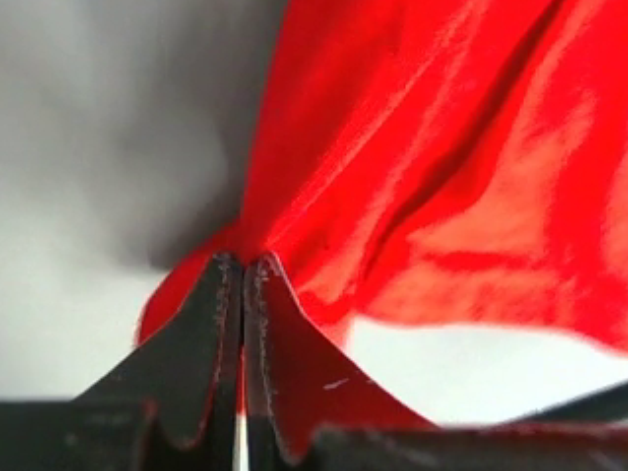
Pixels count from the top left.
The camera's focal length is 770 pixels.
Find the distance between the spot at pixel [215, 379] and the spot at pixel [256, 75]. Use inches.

roughly 3.0 inches

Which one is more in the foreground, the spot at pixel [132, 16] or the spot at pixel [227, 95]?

the spot at pixel [132, 16]

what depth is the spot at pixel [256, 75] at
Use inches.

roughly 5.8 inches

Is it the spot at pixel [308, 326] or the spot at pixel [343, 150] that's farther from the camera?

the spot at pixel [343, 150]

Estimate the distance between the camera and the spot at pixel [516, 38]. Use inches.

roughly 5.9 inches

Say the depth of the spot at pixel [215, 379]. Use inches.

roughly 3.4 inches

